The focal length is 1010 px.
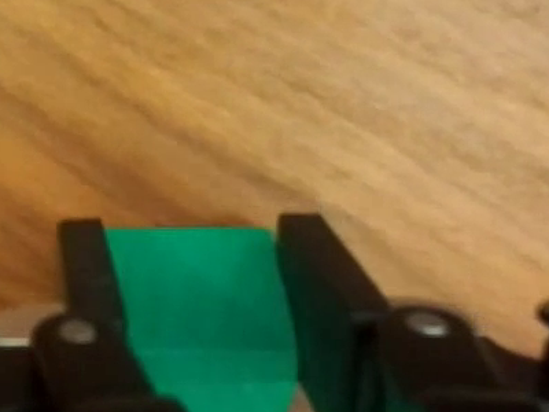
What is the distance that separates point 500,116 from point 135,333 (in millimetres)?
96

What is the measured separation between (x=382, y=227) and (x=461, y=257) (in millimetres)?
15

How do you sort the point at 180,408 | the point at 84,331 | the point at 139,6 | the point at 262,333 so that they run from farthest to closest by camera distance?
the point at 139,6 → the point at 262,333 → the point at 84,331 → the point at 180,408

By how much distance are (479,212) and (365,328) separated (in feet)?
0.219

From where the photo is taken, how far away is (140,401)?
108 mm

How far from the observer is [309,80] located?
18.9 cm

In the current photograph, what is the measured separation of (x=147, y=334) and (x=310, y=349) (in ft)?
0.099

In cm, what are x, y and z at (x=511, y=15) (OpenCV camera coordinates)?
(4.2, -3.5, 19.7)

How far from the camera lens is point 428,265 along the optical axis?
0.195 metres

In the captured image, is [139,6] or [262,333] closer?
[262,333]

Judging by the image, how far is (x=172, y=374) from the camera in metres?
0.123

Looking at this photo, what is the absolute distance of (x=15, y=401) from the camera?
11.4 cm

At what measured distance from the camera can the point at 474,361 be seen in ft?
0.431

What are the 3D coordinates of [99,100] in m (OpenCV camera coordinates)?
(-0.031, -0.019, 0.180)

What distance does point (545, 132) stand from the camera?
0.655ft

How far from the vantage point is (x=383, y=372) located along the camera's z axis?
0.411 feet

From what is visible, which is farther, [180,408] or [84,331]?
[84,331]

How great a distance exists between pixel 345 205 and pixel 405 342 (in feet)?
0.200

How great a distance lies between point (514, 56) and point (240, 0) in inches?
2.00

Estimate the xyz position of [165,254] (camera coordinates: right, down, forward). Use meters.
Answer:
(-0.018, 0.008, 0.166)

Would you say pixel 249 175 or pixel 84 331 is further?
pixel 249 175

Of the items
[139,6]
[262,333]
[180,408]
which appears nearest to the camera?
[180,408]

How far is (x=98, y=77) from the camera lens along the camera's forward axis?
180 millimetres
